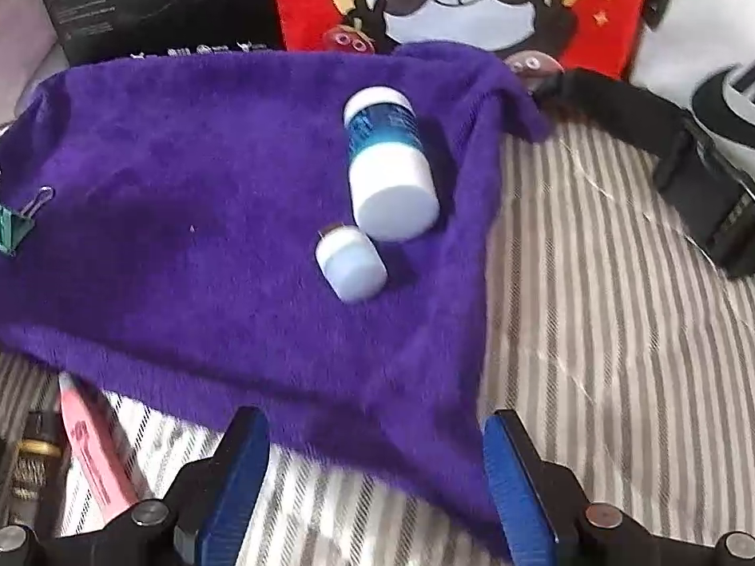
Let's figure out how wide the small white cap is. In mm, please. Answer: about 24 millimetres
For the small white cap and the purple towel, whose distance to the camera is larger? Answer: the purple towel
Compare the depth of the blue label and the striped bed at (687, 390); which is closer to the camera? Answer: the striped bed
